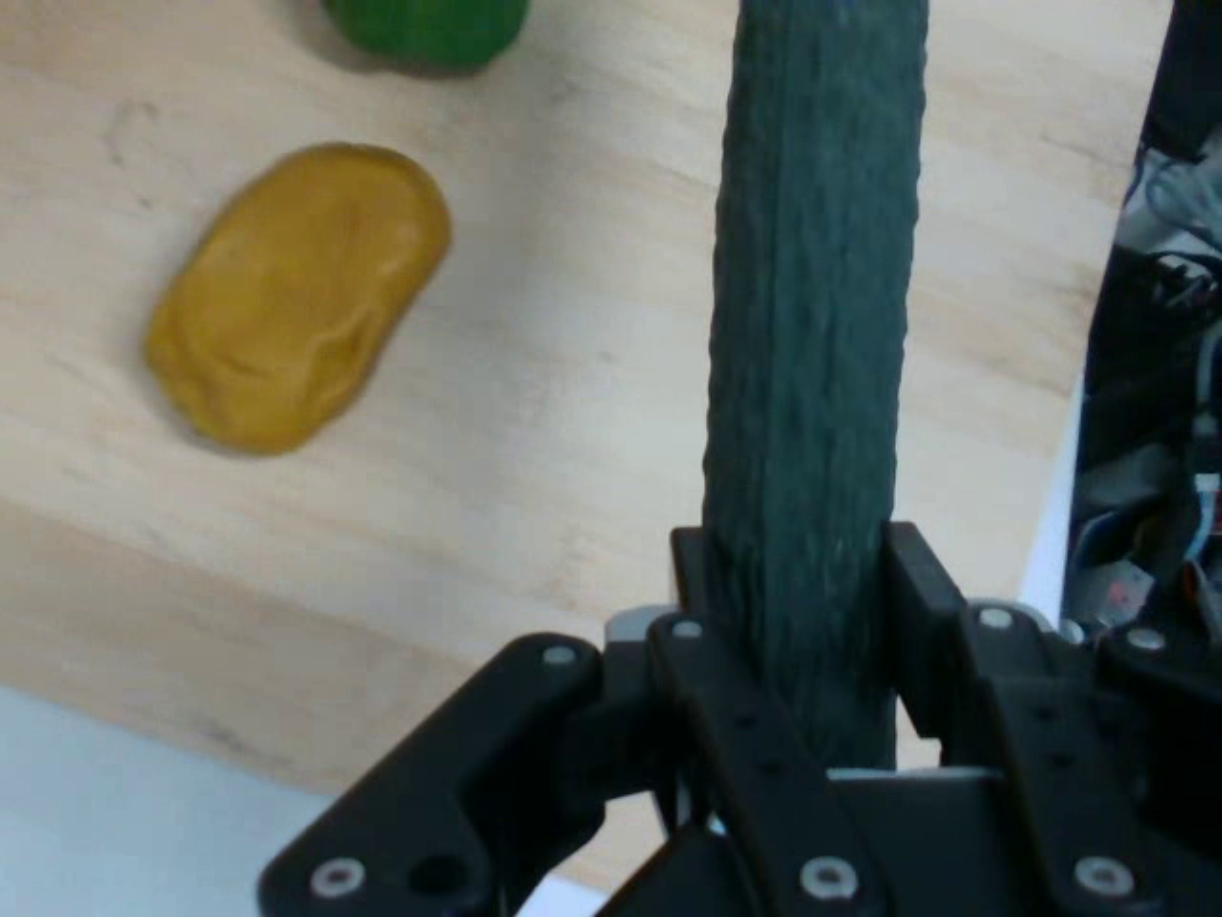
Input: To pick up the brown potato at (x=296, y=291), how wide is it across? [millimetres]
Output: Roughly 52 millimetres
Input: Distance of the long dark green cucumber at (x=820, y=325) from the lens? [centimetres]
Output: Roughly 17.6 centimetres
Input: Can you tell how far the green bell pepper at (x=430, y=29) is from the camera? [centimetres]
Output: Roughly 33.8 centimetres
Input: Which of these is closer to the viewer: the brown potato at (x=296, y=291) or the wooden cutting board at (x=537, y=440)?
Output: The brown potato
